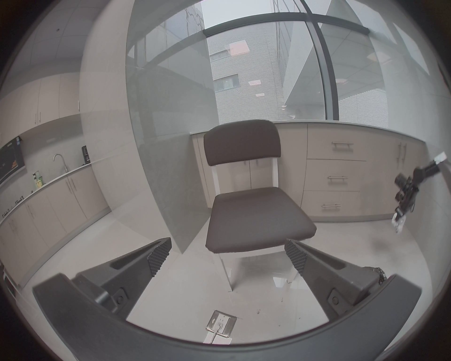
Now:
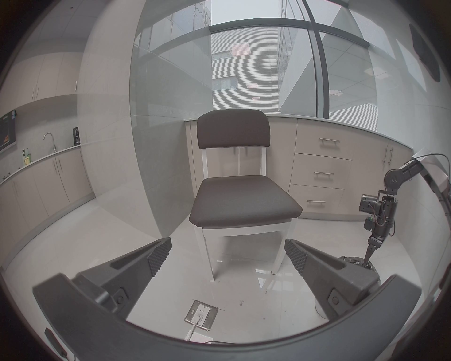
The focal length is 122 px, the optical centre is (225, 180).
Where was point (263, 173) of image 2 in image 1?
[276, 184]
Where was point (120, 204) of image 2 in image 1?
[136, 220]
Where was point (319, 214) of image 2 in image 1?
[334, 217]
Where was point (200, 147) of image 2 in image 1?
[209, 164]
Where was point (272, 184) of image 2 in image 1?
[285, 198]
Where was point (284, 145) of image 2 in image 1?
[295, 152]
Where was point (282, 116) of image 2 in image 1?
[291, 122]
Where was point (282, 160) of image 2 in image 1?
[294, 167]
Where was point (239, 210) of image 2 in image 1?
[253, 235]
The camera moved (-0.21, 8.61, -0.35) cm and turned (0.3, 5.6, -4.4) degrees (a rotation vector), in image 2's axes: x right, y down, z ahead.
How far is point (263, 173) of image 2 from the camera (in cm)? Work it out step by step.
Match in image 1: (276, 184)
Lens distortion: small
With the camera's turn undone = (276, 184) rotated by (-0.3, -5.6, 4.4) degrees = (262, 188)
Parallax in y = 188 - 173 = 15 px
Pixels from centre = 188 - 180 = 8 px
Depth = (focal length * move down - pixels from centre * move ahead) / parallax = (122 * 8.61 - 8 * (-0.35)) / 15 = (1050.42 - (-2.8)) / 15 = 1053.22 / 15 = 70.2 cm
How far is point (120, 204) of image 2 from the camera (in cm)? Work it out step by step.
Match in image 1: (136, 220)
Lens distortion: too large to triangulate
Depth: about 77.6 cm
